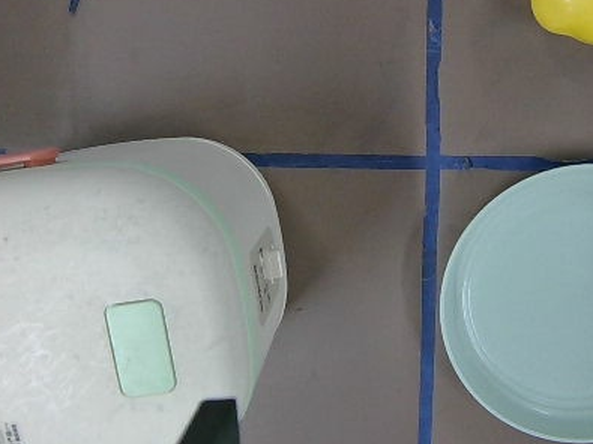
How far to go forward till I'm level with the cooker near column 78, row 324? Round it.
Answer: 6 in
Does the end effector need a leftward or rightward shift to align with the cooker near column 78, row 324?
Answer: left
